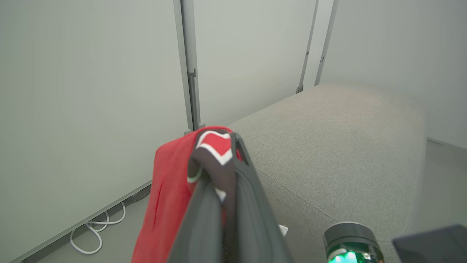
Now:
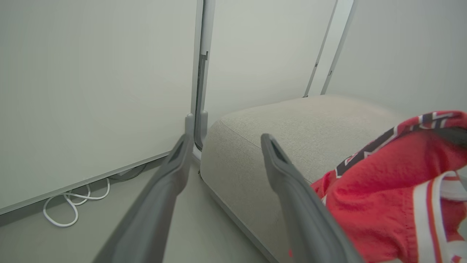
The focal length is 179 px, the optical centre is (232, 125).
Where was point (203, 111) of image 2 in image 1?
[200, 123]
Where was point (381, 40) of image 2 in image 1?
[369, 21]
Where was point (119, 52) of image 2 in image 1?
[109, 91]
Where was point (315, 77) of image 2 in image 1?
[308, 66]
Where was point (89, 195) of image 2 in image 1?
[108, 221]
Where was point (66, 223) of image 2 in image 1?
[92, 250]
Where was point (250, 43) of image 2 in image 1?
[236, 49]
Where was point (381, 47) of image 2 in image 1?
[370, 28]
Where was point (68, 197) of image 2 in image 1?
[89, 225]
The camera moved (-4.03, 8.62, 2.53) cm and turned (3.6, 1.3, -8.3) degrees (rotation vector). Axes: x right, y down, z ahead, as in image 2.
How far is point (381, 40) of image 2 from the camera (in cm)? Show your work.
In image 1: (369, 21)
Lens distortion: too large to triangulate
Depth ~ 105.7 cm
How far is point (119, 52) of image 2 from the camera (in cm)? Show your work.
In image 1: (109, 91)
Lens distortion: small
Corrected for the turn = (109, 91) rotated by (-3.6, -1.3, 8.3) degrees = (110, 84)
Shift in y = 84 - 52 = 32 px
Pixels from centre = 84 - 125 = -41 px
Depth = (focal length * move down - pixels from centre * move ahead) / shift = (179 * 8.62 - (-41) * 2.53) / 32 = (1542.98 - (-103.73)) / 32 = 1646.71 / 32 = 51.5 cm
